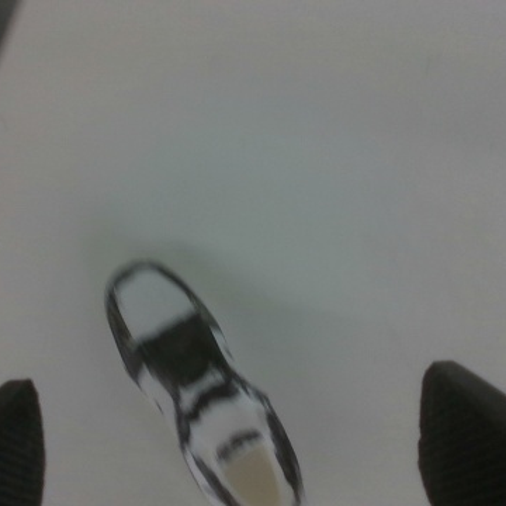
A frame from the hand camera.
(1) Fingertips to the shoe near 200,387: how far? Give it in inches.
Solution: 7.0 inches
